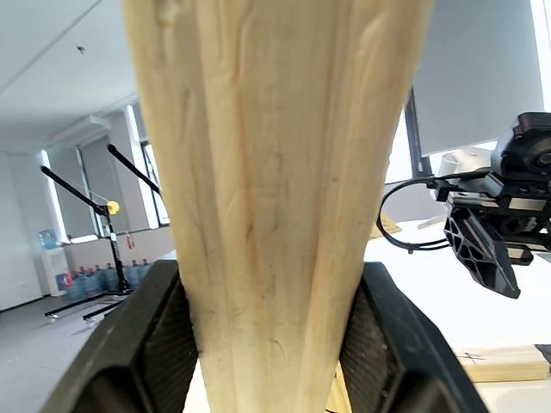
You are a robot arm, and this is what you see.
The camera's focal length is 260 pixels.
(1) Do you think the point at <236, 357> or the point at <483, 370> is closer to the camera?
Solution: point at <236, 357>
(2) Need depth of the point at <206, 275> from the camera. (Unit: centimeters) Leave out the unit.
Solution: 6.5
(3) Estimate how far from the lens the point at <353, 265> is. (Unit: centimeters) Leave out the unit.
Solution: 6.2
